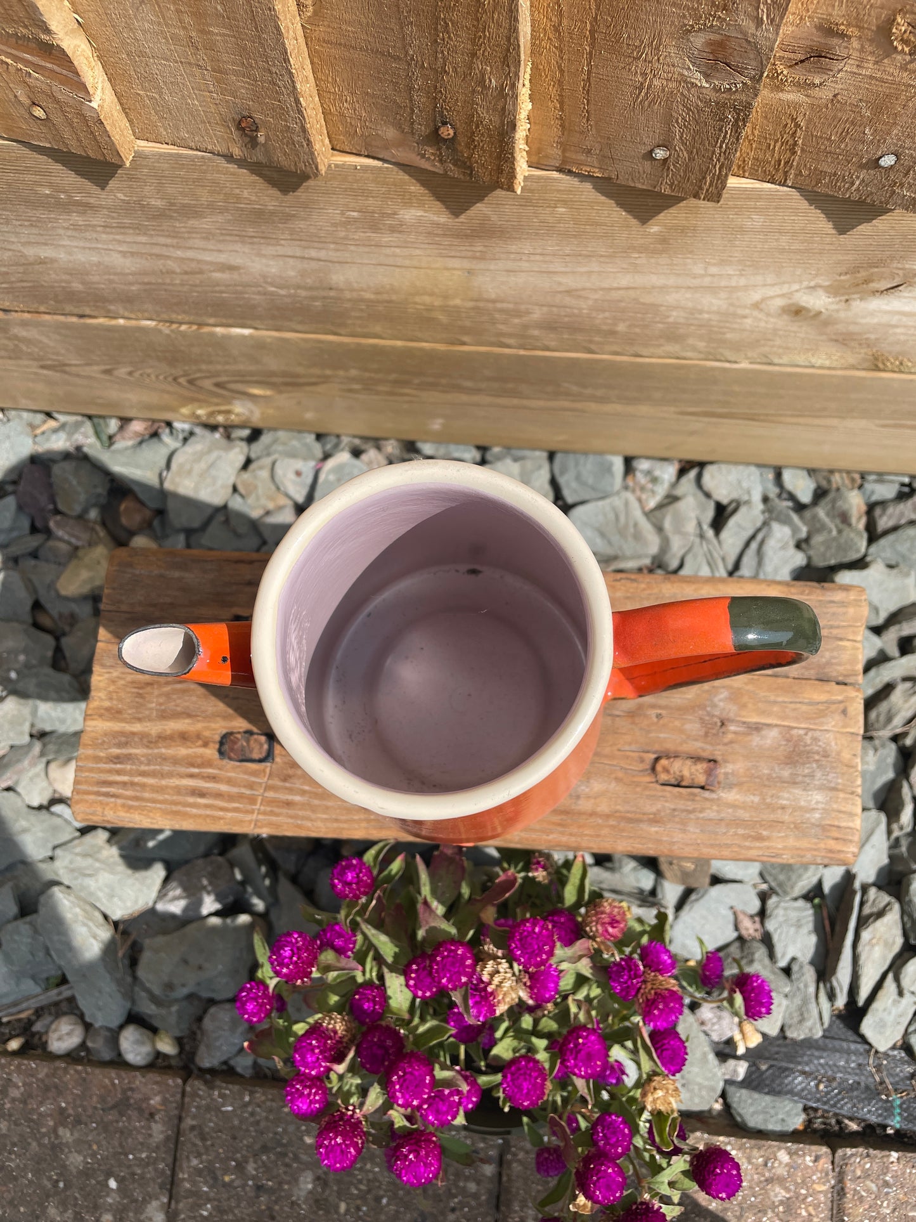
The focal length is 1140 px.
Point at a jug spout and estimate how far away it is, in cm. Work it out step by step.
Position in the image: (192, 652)
Edge pixels: (117, 648), (250, 655)
Size in pixels = sqrt((250 - 117)^2 + (655 - 648)^2) = 133 px
Physical size ≈ 4.9 cm
Distance from the camera = focal length * physical size / size in pixels = 1140 * 4.9 / 133 = 42.0 cm
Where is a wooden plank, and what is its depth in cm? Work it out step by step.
Position in the image: (605, 812)
Edge pixels: (92, 714), (855, 756)
Size in pixels = sqrt((855 - 92)^2 + (756 - 714)^2) = 764 px
Physical size ≈ 36.6 cm
Distance from the camera = focal length * physical size / size in pixels = 1140 * 36.6 / 764 = 54.6 cm
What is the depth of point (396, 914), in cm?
53.6
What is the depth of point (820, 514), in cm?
76.0
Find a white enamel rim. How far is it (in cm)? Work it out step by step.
Position in the image: (479, 792)
Edge pixels: (286, 748), (579, 535)
Size in pixels = sqrt((579 - 286)^2 + (748 - 535)^2) = 362 px
Physical size ≈ 12.4 cm
Distance from the camera = focal length * physical size / size in pixels = 1140 * 12.4 / 362 = 39.0 cm
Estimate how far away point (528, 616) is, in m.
0.50
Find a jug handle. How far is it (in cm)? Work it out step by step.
Position in the image: (707, 642)
Edge pixels: (615, 656), (819, 624)
Size in pixels = sqrt((819 - 615)^2 + (656 - 624)^2) = 206 px
Physical size ≈ 7.3 cm
Distance from the camera = focal length * physical size / size in pixels = 1140 * 7.3 / 206 = 40.4 cm
